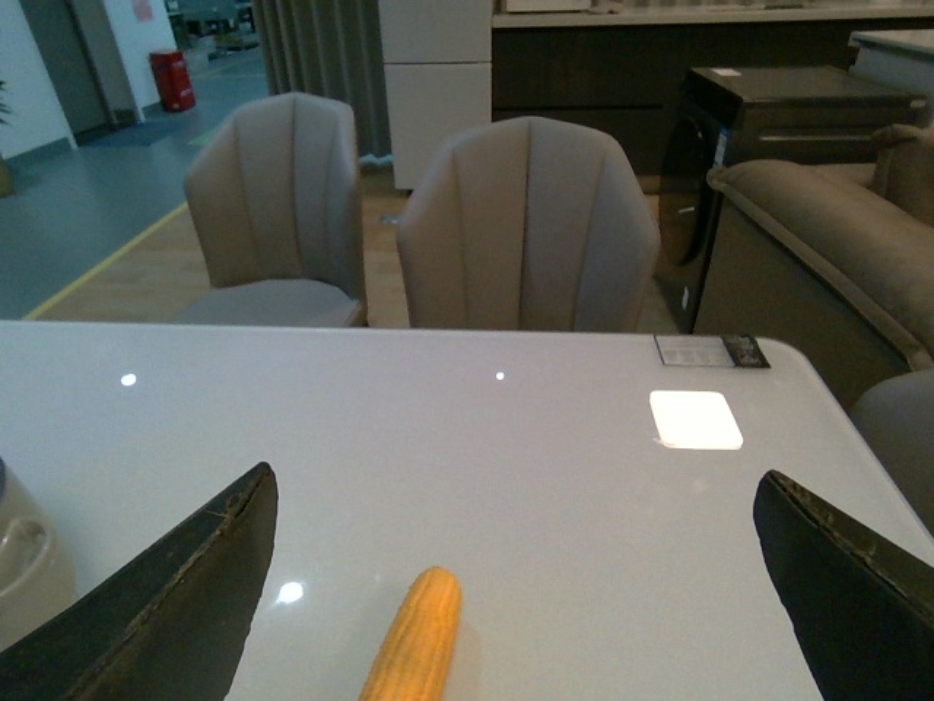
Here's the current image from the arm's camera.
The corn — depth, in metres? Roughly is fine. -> 0.37 m
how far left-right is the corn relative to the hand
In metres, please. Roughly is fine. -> 0.04 m left
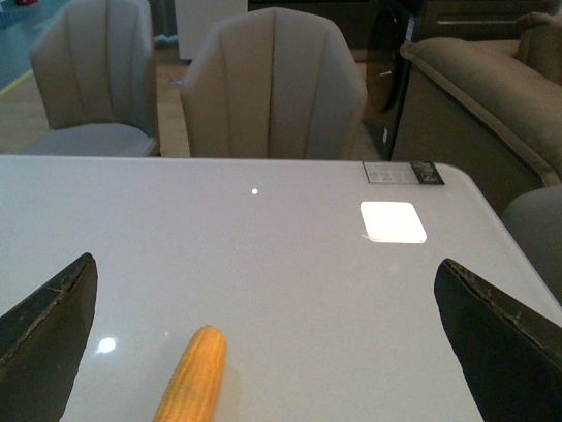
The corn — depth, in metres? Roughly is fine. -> 0.37 m
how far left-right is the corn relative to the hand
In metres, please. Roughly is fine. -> 0.04 m left
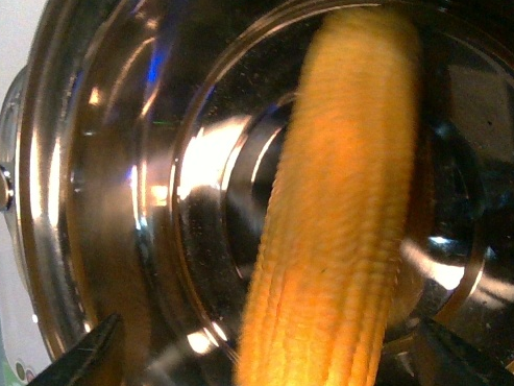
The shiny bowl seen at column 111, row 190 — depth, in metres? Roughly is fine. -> 0.22 m
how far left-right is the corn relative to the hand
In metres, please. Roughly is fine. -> 0.03 m right
